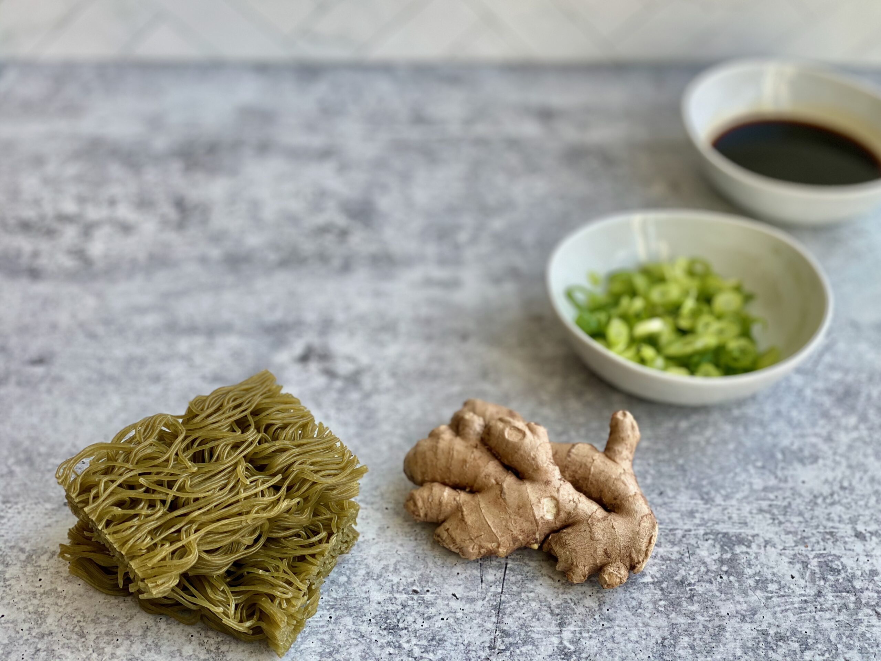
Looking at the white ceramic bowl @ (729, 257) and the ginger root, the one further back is the white ceramic bowl.
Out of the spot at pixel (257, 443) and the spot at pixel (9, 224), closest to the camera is the spot at pixel (257, 443).
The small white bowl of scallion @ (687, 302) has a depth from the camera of 20 inches.
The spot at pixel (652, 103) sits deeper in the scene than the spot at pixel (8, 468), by 8 inches.
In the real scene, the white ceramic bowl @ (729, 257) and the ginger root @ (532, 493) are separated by 7 inches, point to point.
